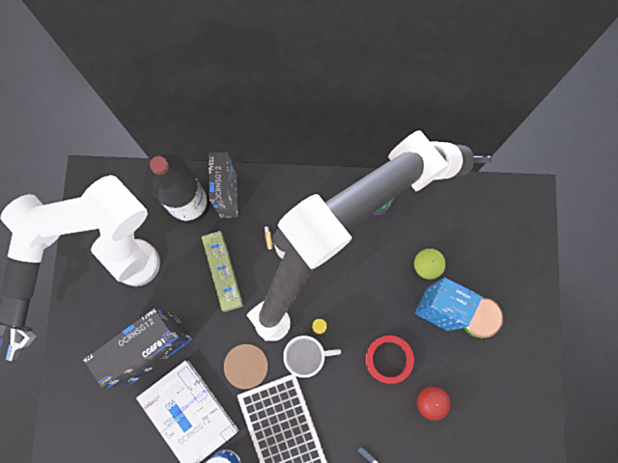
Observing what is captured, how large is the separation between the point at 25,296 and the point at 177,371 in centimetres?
33.8

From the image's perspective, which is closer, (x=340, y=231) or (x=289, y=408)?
(x=340, y=231)

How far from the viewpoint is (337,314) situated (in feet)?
4.578

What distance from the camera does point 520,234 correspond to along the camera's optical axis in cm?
143.0

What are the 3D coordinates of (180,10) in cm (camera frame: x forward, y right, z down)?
(124.6, -25.3, -43.5)

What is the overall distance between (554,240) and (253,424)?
778 mm

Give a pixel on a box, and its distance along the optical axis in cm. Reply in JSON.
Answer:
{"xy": [448, 305], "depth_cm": 121.2}

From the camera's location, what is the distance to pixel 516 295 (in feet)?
4.604

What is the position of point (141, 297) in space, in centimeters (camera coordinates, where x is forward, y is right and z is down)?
(140.3, -37.0, 14.6)

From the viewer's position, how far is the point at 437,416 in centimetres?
130.1

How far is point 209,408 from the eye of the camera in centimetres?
132.2

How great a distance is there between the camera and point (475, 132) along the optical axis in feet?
6.020

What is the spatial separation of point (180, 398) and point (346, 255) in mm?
471

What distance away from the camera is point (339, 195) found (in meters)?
0.746

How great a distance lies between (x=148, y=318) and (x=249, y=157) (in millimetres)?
1057

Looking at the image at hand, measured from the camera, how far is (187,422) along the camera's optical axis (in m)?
1.317

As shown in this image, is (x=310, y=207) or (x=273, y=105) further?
(x=273, y=105)

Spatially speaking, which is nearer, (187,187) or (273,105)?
(187,187)
